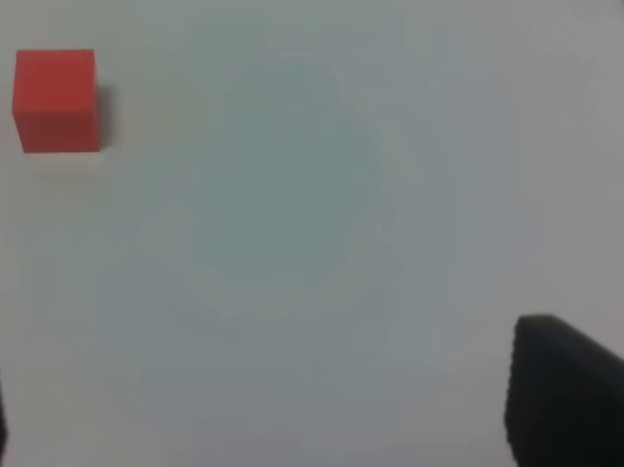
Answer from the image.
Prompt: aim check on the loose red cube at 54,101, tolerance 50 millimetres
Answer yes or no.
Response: No

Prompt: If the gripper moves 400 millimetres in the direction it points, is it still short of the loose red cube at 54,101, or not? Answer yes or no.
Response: No

